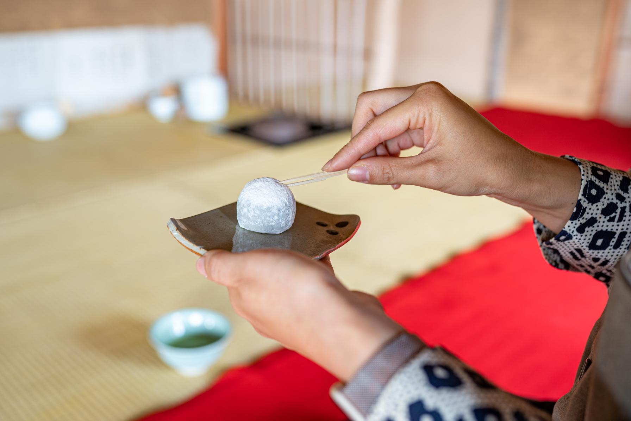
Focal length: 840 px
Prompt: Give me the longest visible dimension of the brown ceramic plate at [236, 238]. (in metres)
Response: ~0.166 m

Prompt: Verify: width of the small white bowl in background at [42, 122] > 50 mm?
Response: yes

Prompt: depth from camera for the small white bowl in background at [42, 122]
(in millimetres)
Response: ~1911 mm

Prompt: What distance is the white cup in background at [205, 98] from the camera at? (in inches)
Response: ~85.0 in

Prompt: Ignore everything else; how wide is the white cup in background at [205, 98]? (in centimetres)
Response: ~13.5 cm

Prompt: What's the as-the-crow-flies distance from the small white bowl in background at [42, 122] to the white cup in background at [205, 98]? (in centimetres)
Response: ~43.0 cm

